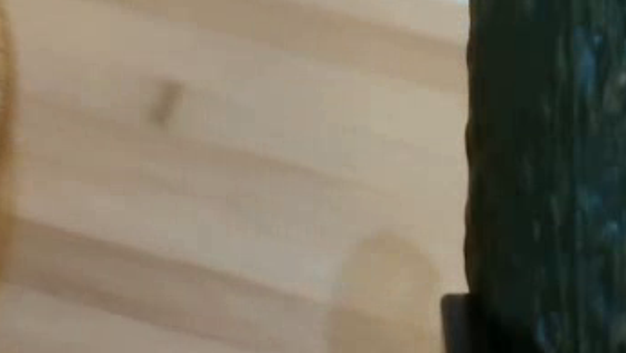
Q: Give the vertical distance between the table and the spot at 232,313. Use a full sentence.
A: Measured up from the table, the spot at 232,313 is at 0.0 in.
